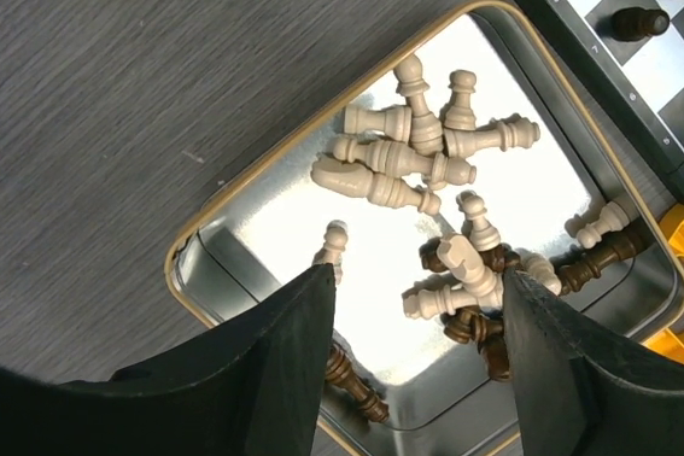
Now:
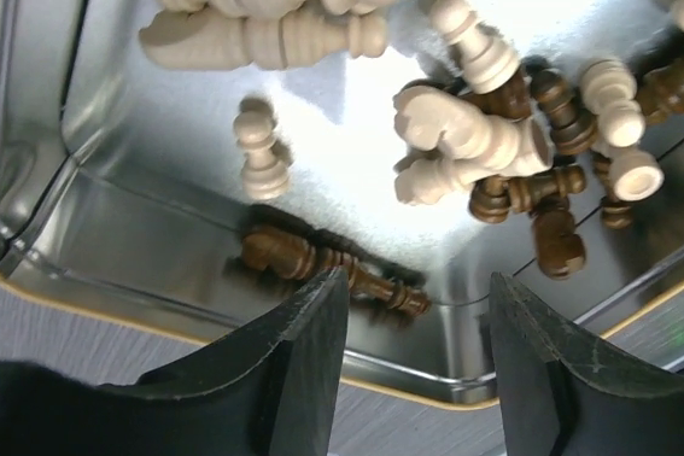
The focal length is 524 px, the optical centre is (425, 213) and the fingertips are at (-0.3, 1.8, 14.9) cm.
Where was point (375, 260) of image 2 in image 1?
[361, 367]
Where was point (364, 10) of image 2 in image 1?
[433, 191]
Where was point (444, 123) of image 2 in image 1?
[466, 254]
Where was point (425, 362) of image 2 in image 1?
out of view
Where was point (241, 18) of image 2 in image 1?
[376, 172]
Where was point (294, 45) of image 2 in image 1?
[396, 194]
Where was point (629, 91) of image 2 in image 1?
[552, 272]
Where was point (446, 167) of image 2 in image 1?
[445, 293]
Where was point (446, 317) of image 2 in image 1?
[397, 439]
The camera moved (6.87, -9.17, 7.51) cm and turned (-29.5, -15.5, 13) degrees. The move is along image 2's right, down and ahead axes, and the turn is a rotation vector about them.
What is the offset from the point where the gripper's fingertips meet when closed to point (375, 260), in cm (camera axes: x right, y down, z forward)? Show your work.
In image 1: (361, 367)
Lens distortion: small
Without the rotation = (361, 367) rotated by (29.5, 15.5, -13) degrees = (510, 85)
Shift in y = 85 - 260 = -175 px
Pixels from centre = 85 - 213 = -128 px
Depth = (focal length × move down - pixels from centre × move ahead) / shift = (524 × (-9.17) - (-128) × 7.51) / (-175) = (-4805.08 - (-961.28)) / (-175) = -3843.8 / (-175) = 22.0 cm
Right of the camera = (x - centre x) × depth / focal length = (375 - 425) × 22.0 / 524 = -2.1 cm
Down from the camera = (y - centre y) × depth / focal length = (260 - 213) × 22.0 / 524 = 2.0 cm
Offset = (right, down, depth) - fingertips = (-2.1, 2.0, 22.0) - (-0.3, 1.8, 14.9) = (-1.8, 0.2, 7.1) cm
Between the fingers? no
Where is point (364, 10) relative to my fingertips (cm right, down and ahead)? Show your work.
In image 1: (433, 191)
Lens distortion: small
Without the rotation = (433, 191) rotated by (29.5, 15.5, -13) degrees = (554, -141)
Shift in x = 554 - 364 = 190 px
Pixels from centre = 554 - 425 = 129 px
Depth = (focal length × move right - pixels from centre × move ahead) / shift = (524 × 6.87 - 129 × 7.51) / 190 = (3599.88 - 968.79) / 190 = 2631.09 / 190 = 13.8 cm
Right of the camera = (x - centre x) × depth / focal length = (364 - 425) × 13.8 / 524 = -1.6 cm
Down from the camera = (y - centre y) × depth / focal length = (10 - 213) × 13.8 / 524 = -5.3 cm
Offset = (right, down, depth) - fingertips = (-1.6, -5.3, 13.8) - (-0.3, 1.8, 14.9) = (-1.3, -7.1, -1.1) cm
Between the fingers? no
